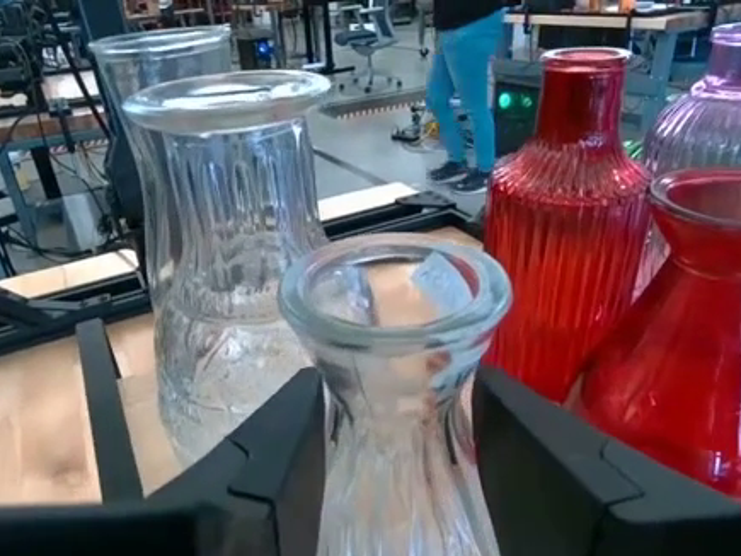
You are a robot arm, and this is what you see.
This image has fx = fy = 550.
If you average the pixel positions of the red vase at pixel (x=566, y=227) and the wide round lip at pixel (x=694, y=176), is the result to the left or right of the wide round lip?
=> left
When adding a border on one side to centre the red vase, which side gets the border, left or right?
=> right
